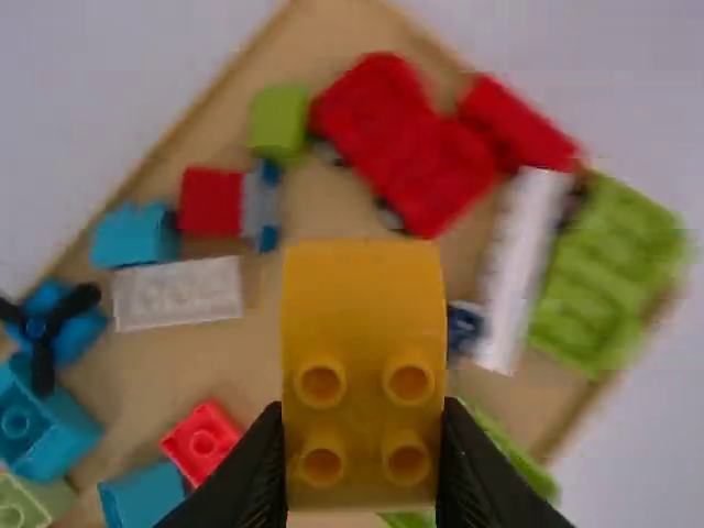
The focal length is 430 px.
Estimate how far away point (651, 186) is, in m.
0.240
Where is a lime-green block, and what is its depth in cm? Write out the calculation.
Pixel: (279, 107)
Opposite edges: (273, 159), (282, 85)
Size in pixels = √((282 - 273)² + (159 - 85)²) = 75 px
Real size ≈ 3.6 cm
Depth = focal length × real size / size in pixels = 430 × 3.6 / 75 = 20.6 cm
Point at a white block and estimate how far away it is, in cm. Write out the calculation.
Pixel: (189, 292)
Opposite edges: (113, 301), (240, 286)
Size in pixels = √((240 - 113)² + (301 - 286)²) = 128 px
Real size ≈ 6.5 cm
Depth = focal length × real size / size in pixels = 430 × 6.5 / 128 = 21.8 cm
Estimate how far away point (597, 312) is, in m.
0.205
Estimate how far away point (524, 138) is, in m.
0.205
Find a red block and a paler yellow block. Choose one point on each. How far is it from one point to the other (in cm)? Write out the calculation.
Red block: pixel (201, 440), depth ≈ 21.8 cm
Paler yellow block: pixel (363, 301), depth ≈ 8.1 cm
Offset in the image plane ≈ 11.6 cm
Depth offset = 21.8 - 8.1 = 13.7 cm
Total distance = √(offset in the image plane² + depth offset²) = √(11.6² + 13.7²) = 18.0 cm
